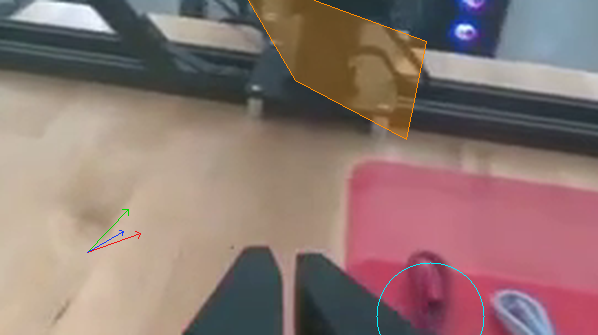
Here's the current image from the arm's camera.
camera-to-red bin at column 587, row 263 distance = 459 mm
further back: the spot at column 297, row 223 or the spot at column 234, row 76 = the spot at column 234, row 76
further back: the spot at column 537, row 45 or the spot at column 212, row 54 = the spot at column 537, row 45
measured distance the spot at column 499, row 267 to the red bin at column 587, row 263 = 53 mm
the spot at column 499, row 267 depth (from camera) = 465 mm
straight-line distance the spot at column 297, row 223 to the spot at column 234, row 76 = 201 mm
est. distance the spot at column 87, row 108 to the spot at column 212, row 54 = 137 mm
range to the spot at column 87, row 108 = 606 mm
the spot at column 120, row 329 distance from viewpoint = 385 mm
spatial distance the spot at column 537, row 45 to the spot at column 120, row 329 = 3247 mm
